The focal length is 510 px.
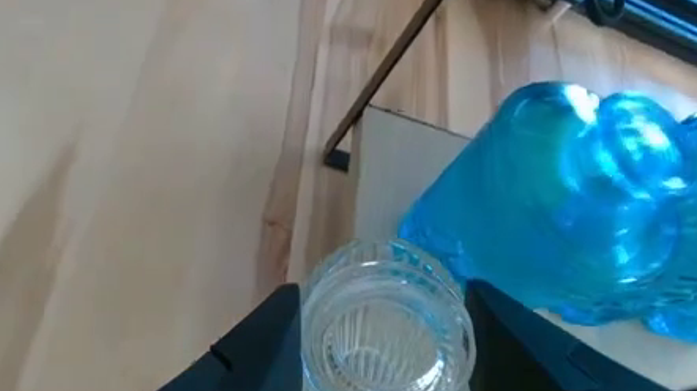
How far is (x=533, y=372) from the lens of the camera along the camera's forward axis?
0.07 meters

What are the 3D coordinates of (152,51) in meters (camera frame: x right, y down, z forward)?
(-0.100, -0.073, 0.259)

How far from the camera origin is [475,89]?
0.34 meters

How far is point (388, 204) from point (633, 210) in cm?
9.6

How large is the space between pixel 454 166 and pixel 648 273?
6.9 centimetres

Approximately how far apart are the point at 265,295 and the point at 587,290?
5.17 inches

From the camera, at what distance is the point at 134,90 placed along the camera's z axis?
246 millimetres

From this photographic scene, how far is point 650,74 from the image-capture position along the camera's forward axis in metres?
0.44

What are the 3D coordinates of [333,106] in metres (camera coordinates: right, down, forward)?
(-0.009, -0.050, 0.291)

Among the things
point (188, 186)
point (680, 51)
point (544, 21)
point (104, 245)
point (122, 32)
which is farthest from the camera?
point (680, 51)

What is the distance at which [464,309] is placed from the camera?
0.314 feet

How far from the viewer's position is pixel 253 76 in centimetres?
27.7

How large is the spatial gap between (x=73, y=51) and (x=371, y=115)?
0.14 meters

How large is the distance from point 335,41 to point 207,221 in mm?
143

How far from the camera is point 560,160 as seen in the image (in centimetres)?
14.7

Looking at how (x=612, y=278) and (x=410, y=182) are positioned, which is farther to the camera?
(x=410, y=182)

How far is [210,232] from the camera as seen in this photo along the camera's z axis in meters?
0.23

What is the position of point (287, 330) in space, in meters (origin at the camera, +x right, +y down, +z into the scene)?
(-0.010, 0.021, 0.080)

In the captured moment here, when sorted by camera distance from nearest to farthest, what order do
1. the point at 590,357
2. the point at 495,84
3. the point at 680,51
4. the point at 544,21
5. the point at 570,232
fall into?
the point at 590,357 → the point at 570,232 → the point at 495,84 → the point at 544,21 → the point at 680,51

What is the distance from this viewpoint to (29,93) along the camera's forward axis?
224 mm

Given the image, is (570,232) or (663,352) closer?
(570,232)

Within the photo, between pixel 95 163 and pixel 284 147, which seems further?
pixel 284 147
